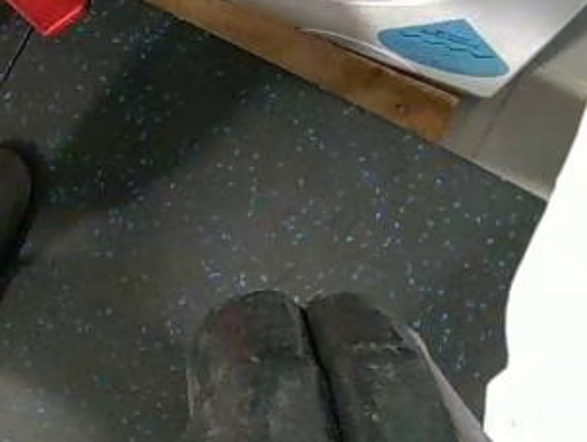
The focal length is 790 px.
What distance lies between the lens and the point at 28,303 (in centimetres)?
65.6

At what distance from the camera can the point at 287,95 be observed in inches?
26.71

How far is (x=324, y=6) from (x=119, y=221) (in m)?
0.251

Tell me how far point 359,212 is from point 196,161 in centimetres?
14.4

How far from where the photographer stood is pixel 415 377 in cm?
7.1

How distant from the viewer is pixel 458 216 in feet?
2.201

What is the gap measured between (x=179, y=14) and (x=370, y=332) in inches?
28.42

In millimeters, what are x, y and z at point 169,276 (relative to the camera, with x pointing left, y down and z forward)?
(107, 47, 659)

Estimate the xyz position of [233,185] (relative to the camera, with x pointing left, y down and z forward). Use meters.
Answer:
(0.053, -0.030, 0.669)

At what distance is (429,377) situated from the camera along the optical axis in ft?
0.237

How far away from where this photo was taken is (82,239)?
0.662 meters

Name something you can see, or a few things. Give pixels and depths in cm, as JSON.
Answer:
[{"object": "dark floor", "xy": [190, 144], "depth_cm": 67.2}]

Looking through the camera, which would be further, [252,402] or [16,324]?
[16,324]

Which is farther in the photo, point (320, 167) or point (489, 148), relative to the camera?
point (489, 148)

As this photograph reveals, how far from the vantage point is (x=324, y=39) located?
75.2cm

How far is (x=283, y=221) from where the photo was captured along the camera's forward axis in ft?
2.185
